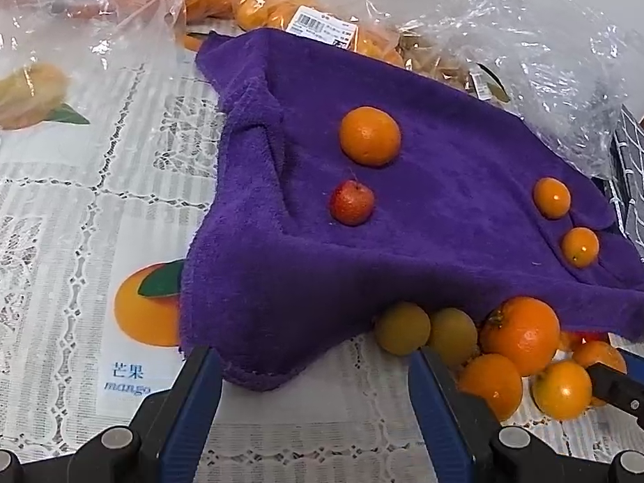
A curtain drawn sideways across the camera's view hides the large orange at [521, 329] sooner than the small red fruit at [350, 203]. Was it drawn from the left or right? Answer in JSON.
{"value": "right"}
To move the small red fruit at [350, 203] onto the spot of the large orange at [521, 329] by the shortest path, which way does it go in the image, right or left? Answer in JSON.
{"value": "right"}
